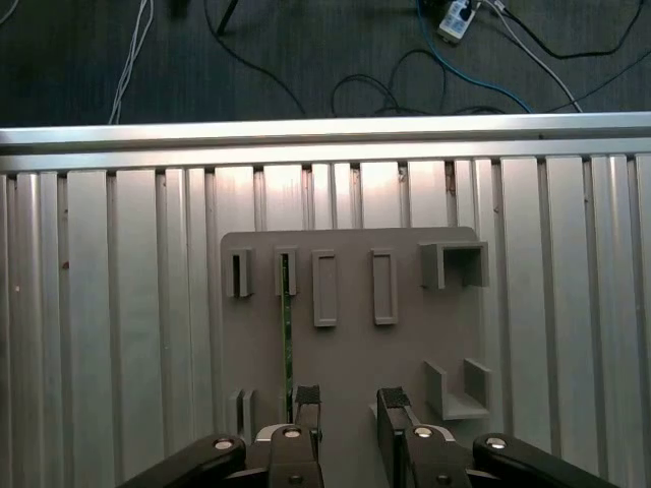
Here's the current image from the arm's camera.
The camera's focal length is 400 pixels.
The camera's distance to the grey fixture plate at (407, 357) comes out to 32.2 cm.
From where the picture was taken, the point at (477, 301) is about 32.7 cm away.
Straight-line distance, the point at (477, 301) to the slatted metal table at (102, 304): 30.3 cm.
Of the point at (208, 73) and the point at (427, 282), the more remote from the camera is the point at (208, 73).
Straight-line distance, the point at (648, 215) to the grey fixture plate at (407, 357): 24.1 cm.
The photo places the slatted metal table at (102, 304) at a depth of 32.2 cm.
